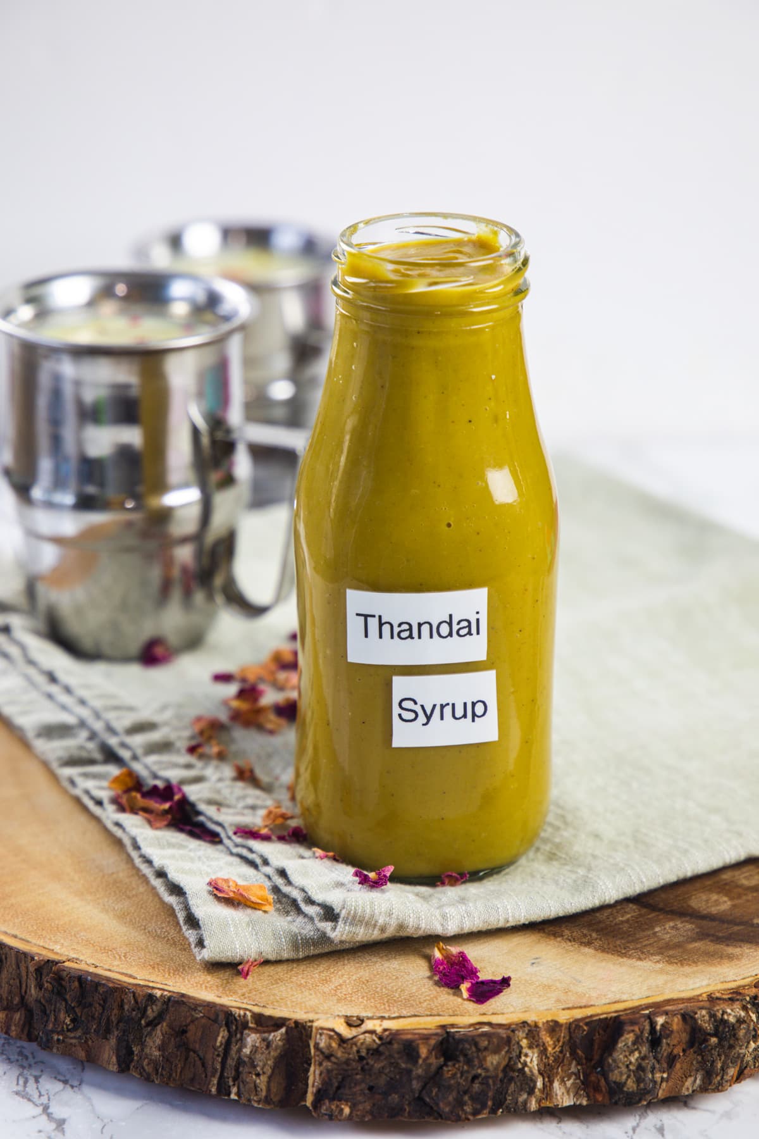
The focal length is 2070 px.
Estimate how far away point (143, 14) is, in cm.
92.8
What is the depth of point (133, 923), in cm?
52.2
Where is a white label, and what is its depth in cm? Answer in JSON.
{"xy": [417, 626], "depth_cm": 51.3}
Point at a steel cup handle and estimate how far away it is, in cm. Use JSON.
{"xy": [226, 543], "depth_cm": 68.9}
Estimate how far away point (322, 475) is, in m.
0.52
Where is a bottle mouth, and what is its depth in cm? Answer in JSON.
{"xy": [430, 261], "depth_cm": 50.5}
